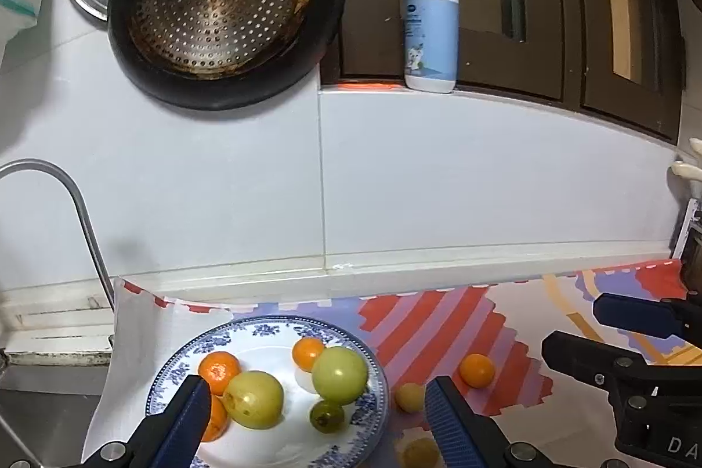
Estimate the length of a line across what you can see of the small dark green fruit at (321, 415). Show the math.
Physical size ≈ 2.9 cm
Opposite edges: (309, 411), (344, 424)
Apparent size = √((344 - 309)² + (424 - 411)²) = 37 px
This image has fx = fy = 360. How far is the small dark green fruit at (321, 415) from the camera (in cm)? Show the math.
Distance from the camera = focal length × physical size / apparent size = 360 × 2.9 / 37 = 28.2 cm
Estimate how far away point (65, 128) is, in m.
0.291
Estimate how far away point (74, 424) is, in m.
0.297
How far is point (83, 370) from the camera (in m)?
0.361
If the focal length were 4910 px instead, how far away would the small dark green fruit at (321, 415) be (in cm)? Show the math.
Distance from the camera = focal length × physical size / apparent size = 4910 × 2.9 / 37 = 384.8 cm
